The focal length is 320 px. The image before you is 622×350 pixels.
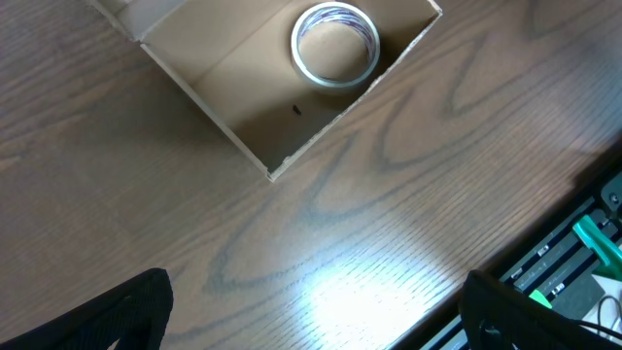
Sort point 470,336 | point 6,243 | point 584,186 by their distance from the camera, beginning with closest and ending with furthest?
point 470,336 → point 6,243 → point 584,186

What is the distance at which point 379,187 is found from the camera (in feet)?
1.097

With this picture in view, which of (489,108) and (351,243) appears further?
(489,108)

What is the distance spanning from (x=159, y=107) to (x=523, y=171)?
399 millimetres

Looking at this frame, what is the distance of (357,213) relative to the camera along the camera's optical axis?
33.1 cm

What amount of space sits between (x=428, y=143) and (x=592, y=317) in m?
0.255

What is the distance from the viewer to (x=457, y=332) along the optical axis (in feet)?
1.024

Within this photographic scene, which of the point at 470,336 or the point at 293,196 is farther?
the point at 293,196

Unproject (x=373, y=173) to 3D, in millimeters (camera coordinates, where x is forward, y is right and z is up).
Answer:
(335, 64, 2)

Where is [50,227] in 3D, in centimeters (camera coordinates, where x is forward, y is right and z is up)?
(30.7, -25.9, -5.1)

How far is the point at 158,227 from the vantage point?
31.5cm

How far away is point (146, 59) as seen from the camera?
32.6 cm

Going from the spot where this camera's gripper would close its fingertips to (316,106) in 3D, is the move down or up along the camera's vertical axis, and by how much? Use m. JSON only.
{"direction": "up", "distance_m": 0.107}

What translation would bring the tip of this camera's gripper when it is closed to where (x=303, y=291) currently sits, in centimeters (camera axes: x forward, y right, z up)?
(22.6, -0.9, -8.4)

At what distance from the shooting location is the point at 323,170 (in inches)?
13.03

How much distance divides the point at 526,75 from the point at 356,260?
0.286 metres

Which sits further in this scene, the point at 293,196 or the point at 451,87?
the point at 451,87

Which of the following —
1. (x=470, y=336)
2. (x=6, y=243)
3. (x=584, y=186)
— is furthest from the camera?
(x=584, y=186)

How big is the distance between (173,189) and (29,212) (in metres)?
0.140

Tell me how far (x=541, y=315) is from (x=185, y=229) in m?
0.308

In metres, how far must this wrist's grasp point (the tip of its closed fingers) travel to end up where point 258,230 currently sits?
0.234

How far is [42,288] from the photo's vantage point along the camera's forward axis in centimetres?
30.2

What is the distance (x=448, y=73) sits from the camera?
1.147 feet

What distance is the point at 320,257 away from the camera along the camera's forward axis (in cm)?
32.5

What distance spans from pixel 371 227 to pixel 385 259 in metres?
0.035

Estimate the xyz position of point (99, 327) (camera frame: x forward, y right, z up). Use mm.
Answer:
(65, -45, -32)

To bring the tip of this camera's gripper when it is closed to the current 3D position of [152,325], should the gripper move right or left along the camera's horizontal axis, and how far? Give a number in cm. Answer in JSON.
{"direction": "left", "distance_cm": 4.3}
